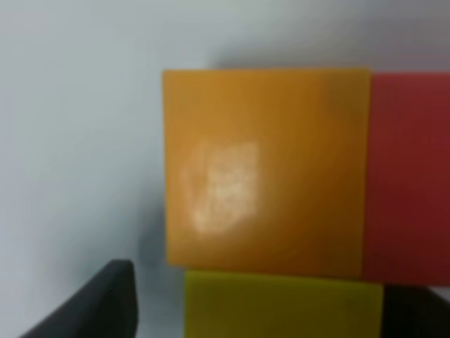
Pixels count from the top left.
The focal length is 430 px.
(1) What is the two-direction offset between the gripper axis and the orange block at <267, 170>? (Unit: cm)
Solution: 0.6 centimetres right / 3.8 centimetres up.
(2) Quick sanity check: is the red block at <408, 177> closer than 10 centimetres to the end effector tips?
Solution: Yep.
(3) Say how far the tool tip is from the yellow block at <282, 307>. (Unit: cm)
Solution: 2.6 centimetres.
